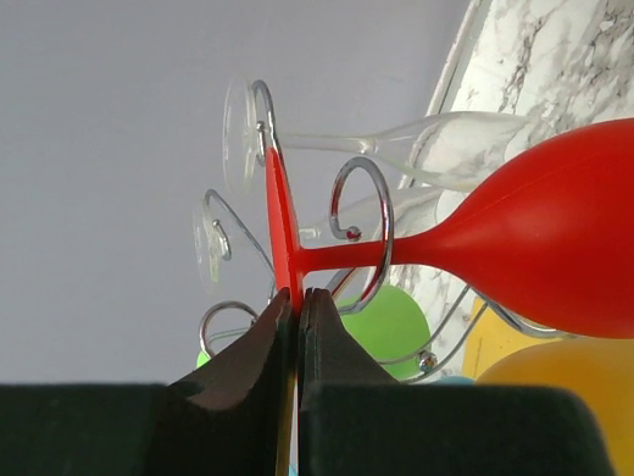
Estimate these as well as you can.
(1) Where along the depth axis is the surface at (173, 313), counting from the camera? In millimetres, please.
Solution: About 649 mm.
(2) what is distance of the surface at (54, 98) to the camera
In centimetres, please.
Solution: The depth is 44.3 cm.
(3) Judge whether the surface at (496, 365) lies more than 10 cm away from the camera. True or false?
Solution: True
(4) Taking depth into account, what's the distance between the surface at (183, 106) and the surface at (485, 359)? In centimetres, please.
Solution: 43.2 cm or so.
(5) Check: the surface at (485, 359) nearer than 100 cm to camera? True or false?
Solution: True
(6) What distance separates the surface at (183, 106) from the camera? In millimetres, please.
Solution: 498 mm.
